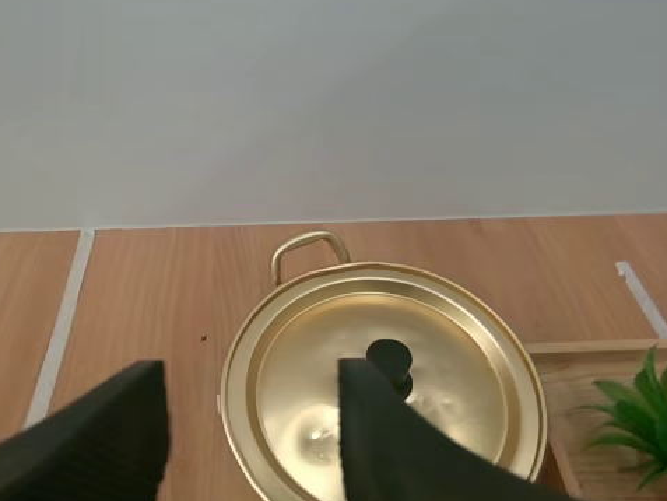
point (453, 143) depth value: 43.2 cm.
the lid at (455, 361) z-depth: 30.8 cm.
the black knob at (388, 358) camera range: 27.3 cm.
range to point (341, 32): 35.4 cm.
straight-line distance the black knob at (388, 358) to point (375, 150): 20.4 cm.
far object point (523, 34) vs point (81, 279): Point (81, 279).
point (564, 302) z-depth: 43.5 cm.
